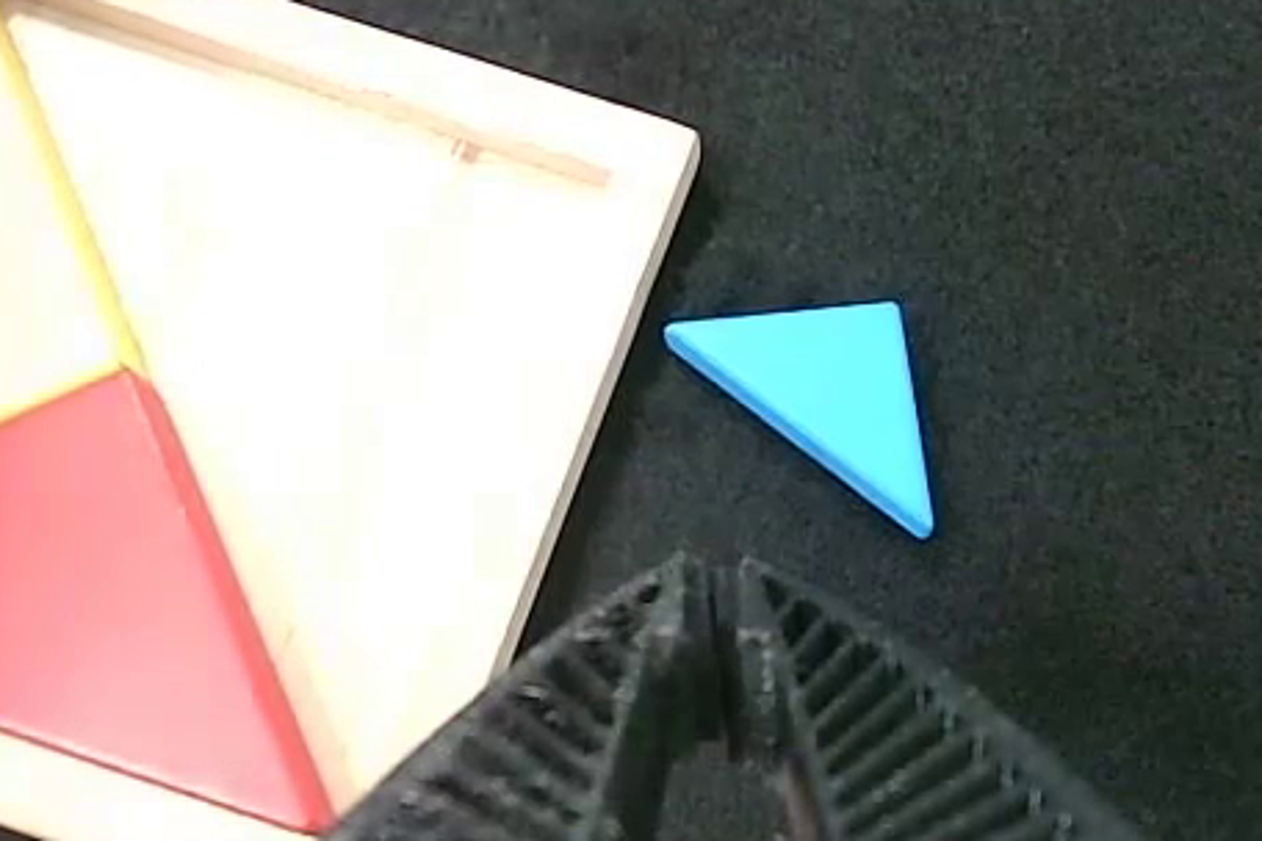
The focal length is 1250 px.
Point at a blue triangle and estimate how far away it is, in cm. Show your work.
Location: (823, 377)
Endpoints: (790, 441), (894, 305)
Size in the image = √((894 − 790)² + (441 − 305)²) = 171 px
Real size ≈ 2.5 cm
Depth = focal length × real size / size in the image = 1250 × 2.5 / 171 = 18.3 cm
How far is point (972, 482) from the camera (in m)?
0.183
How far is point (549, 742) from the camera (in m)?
0.105
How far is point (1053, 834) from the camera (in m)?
0.096
